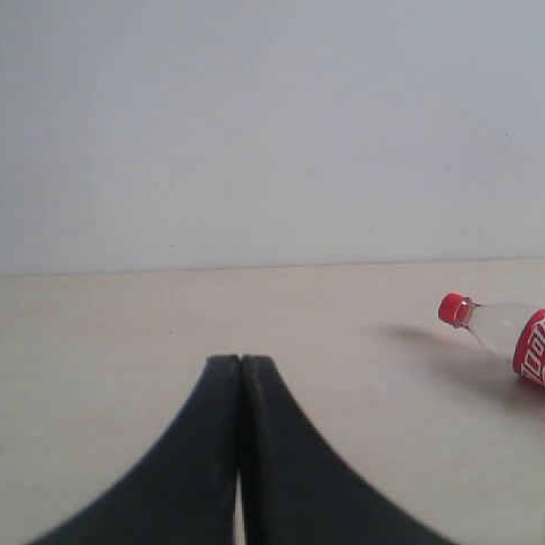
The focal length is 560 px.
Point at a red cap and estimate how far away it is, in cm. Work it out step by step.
Location: (452, 309)
Edges: (447, 323), (459, 294)
Apparent size = √((459 - 447)² + (323 - 294)²) = 31 px
True size ≈ 3.1 cm
Depth = focal length × true size / apparent size = 560 × 3.1 / 31 = 56.0 cm
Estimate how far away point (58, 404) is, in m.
0.466
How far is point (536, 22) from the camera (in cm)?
62.2
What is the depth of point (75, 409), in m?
0.461
